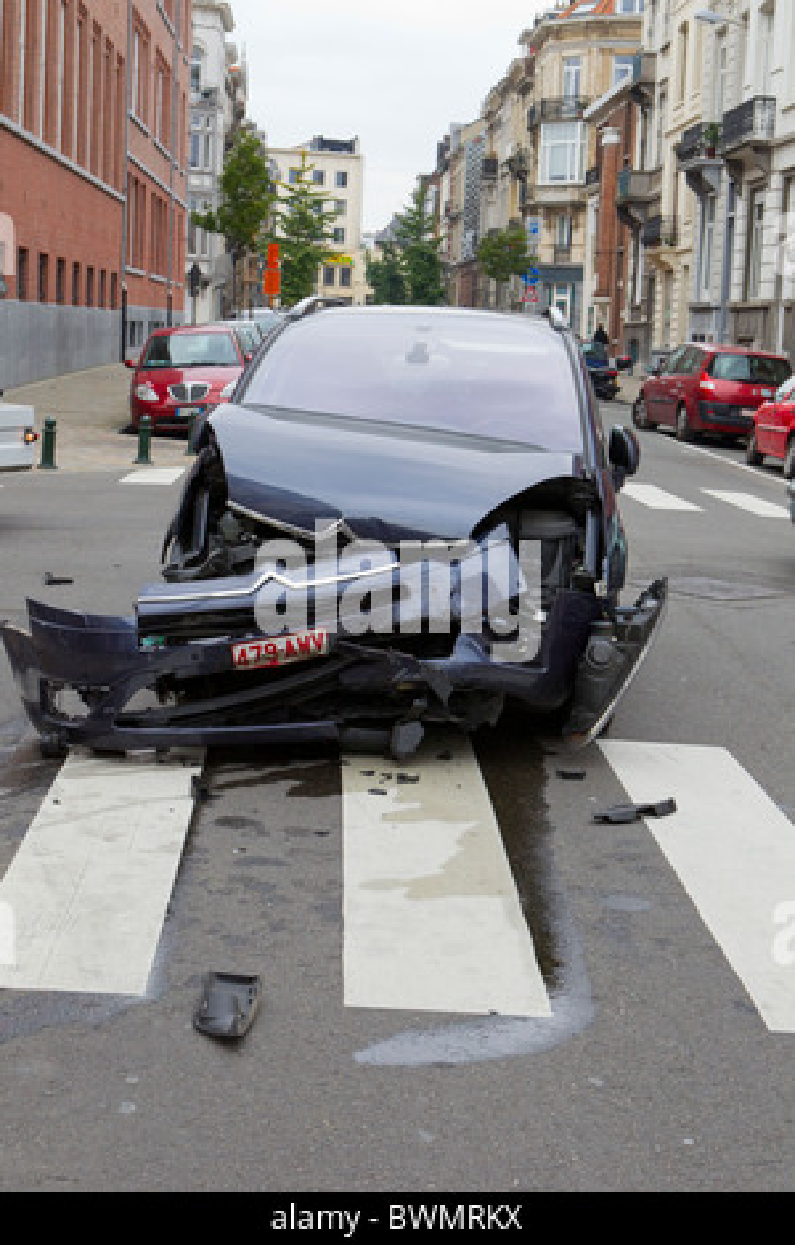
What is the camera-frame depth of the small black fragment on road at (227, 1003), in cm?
422.7
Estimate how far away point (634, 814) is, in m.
6.180
